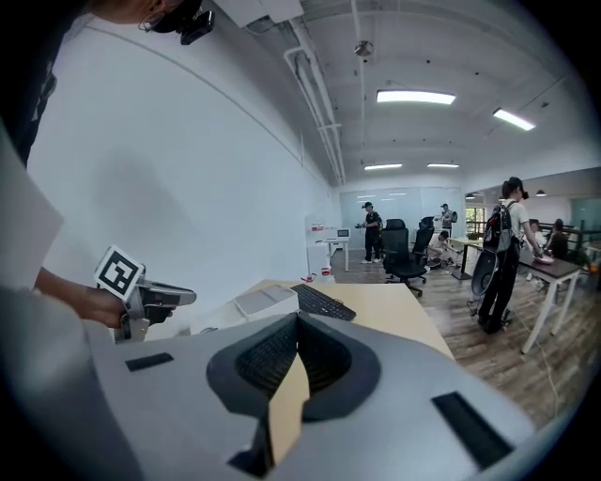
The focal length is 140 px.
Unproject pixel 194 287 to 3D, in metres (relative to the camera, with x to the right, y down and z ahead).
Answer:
(-0.486, 0.208, 0.551)

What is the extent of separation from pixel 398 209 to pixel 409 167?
1.58m

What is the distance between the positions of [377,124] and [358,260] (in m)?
3.67

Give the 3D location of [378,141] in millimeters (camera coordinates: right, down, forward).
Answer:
(2390, -3092, 3455)

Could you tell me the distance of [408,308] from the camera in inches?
20.07

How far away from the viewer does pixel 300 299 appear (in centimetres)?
70.2

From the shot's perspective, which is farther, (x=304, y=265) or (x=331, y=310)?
(x=304, y=265)

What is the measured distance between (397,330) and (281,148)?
1772mm

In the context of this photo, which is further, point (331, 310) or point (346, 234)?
point (346, 234)

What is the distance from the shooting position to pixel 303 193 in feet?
6.66

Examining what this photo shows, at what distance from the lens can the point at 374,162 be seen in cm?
420.3

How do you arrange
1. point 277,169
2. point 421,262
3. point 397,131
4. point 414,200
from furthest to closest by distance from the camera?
point 414,200 > point 397,131 > point 421,262 > point 277,169

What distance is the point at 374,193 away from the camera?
4519mm

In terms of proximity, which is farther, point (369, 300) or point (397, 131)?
point (397, 131)

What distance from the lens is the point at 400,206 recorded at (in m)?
4.25

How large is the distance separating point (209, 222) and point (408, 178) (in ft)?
18.93

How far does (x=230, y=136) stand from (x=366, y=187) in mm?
4924

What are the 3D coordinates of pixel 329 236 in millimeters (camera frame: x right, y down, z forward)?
(667, -154, 3242)

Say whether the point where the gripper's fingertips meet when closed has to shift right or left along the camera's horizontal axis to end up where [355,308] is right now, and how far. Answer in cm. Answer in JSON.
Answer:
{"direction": "right", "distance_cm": 25.9}

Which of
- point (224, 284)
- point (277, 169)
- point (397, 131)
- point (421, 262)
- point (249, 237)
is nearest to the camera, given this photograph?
point (224, 284)

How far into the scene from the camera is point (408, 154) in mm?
3672

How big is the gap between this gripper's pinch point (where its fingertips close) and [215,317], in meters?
0.63

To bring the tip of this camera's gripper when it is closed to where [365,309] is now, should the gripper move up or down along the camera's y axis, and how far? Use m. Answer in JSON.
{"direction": "down", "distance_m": 0.246}

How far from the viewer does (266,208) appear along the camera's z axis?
1139mm

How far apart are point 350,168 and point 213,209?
16.943 feet

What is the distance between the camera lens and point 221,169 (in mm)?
702

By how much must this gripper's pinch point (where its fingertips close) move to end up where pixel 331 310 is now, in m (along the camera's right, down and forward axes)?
(0.138, 0.236, 0.461)
